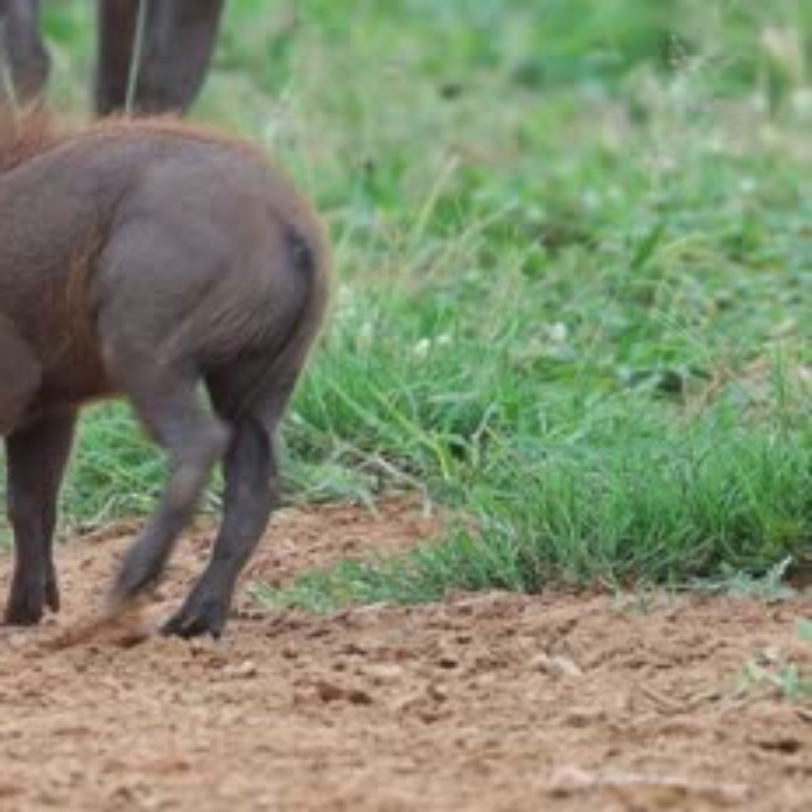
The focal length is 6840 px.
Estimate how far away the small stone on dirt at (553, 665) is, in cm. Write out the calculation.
Opposite edges: (530, 659), (583, 673)
True size ≈ 9.0 cm
Size in the image = √((583 - 530)² + (673 - 659)²) = 55 px
Depth = focal length · true size / size in the image = 6840 · 9.0 / 55 = 1119.3 cm
